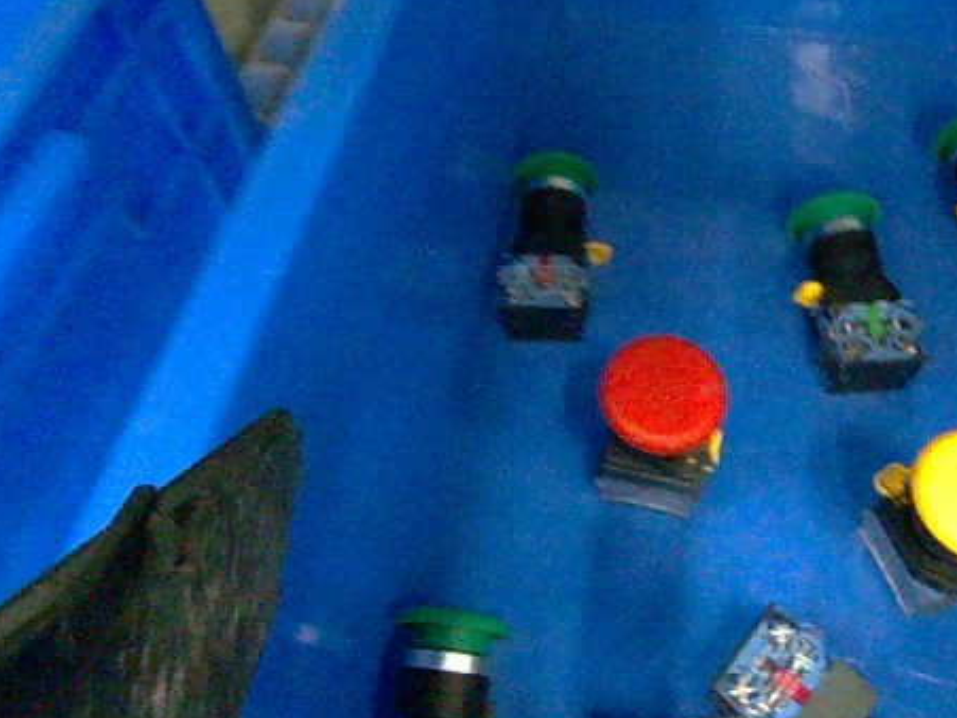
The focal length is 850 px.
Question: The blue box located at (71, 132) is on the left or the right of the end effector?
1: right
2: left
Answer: 2

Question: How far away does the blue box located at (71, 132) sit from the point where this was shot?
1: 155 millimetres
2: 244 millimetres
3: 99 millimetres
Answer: 2

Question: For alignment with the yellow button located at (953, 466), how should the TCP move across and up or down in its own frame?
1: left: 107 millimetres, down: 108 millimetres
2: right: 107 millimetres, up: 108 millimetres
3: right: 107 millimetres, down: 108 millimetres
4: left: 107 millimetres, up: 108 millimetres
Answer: 3

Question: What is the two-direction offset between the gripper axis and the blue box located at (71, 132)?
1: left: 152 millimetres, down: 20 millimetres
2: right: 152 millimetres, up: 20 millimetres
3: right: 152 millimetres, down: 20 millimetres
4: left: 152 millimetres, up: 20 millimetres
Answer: 1

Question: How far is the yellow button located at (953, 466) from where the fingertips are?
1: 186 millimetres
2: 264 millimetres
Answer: 1

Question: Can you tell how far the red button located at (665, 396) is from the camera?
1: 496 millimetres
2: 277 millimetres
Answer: 2

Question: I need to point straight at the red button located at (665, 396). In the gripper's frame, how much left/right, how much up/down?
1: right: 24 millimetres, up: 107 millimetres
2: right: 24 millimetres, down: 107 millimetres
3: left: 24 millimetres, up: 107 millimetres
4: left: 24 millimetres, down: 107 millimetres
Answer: 2

